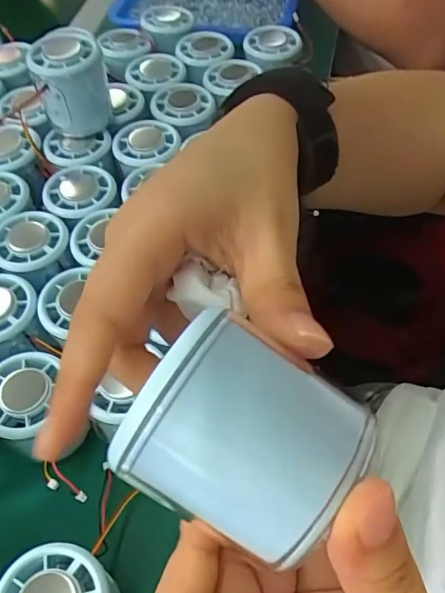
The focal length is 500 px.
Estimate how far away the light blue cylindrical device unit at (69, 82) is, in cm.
40.2
